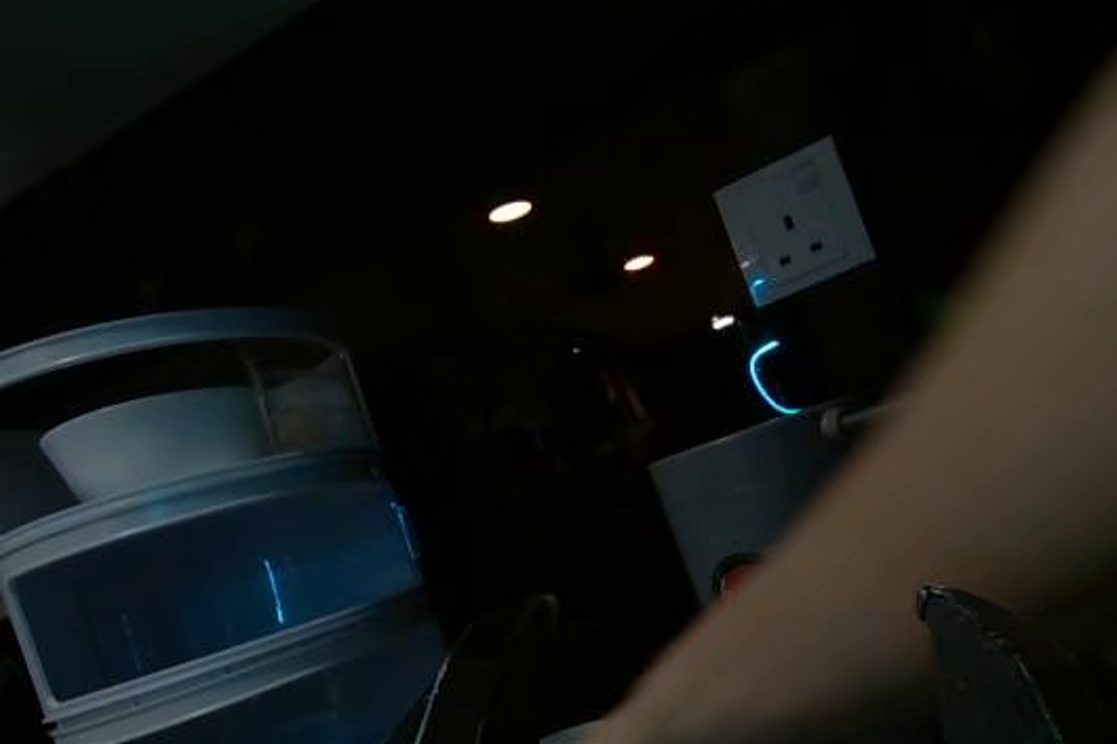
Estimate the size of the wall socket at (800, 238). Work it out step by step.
Actual size ≈ 9.0 cm
Endpoints: (770, 165), (818, 282)
Size in the image = √((818 - 770)² + (282 - 165)²) = 126 px
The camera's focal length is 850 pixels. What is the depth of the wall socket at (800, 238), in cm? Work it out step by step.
Distance from the camera = focal length × actual size / size in the image = 850 × 9.0 / 126 = 60.7 cm
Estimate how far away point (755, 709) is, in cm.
21.7
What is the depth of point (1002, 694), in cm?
8.6
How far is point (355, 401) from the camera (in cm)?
63.1
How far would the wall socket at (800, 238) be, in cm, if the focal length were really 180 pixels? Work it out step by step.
Distance from the camera = focal length × actual size / size in the image = 180 × 9.0 / 126 = 12.9 cm
